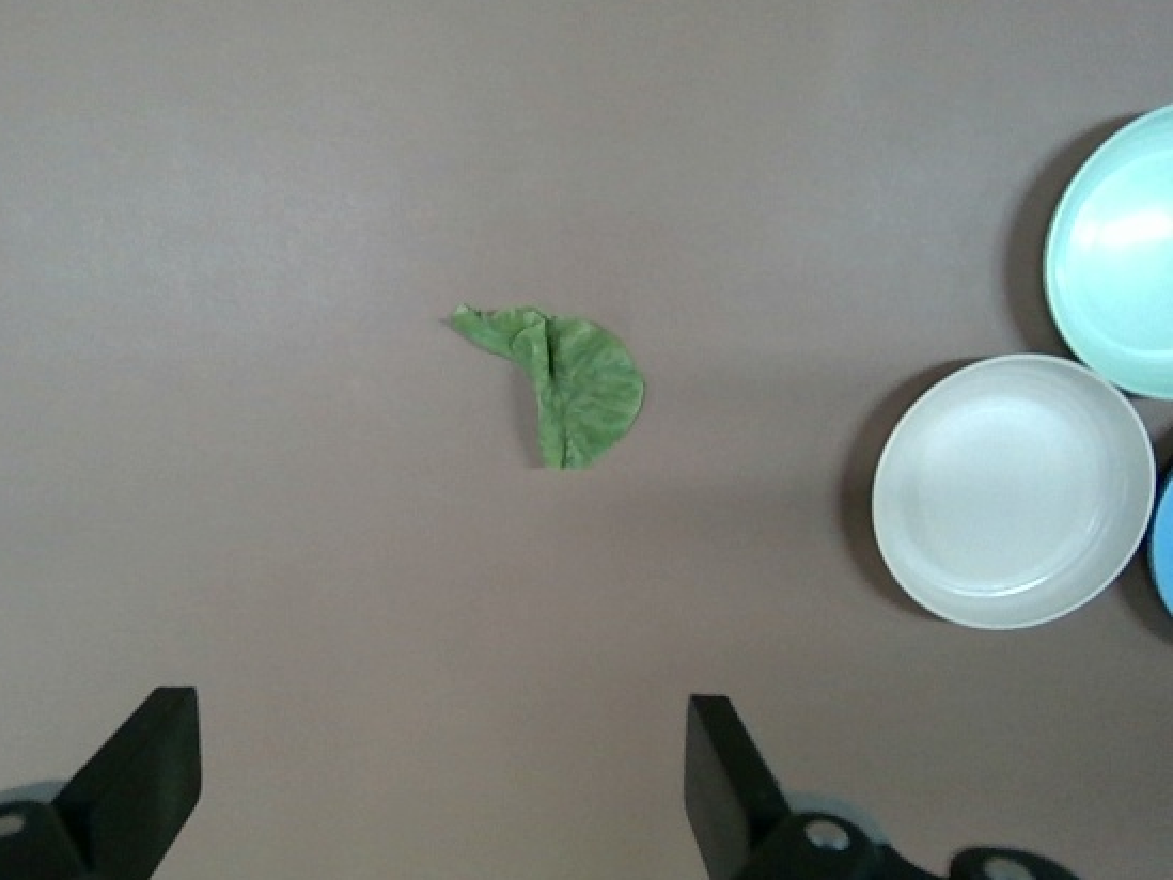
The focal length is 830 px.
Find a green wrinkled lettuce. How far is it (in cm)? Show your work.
Position in the image: (586, 381)
Endpoints: (520, 307), (611, 445)
Apparent size = sqrt((611 - 520)^2 + (445 - 307)^2) = 165 px
Actual size ≈ 11.8 cm
Depth = focal length * actual size / apparent size = 830 * 11.8 / 165 = 59.4 cm
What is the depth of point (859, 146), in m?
0.570
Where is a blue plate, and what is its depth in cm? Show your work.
Position in the image: (1109, 248)
Endpoints: (1108, 139), (1108, 381)
Apparent size = 381 - 139 = 242 px
Actual size ≈ 16.2 cm
Depth = focal length * actual size / apparent size = 830 * 16.2 / 242 = 55.6 cm
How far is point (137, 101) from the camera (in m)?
0.572
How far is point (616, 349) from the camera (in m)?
0.584
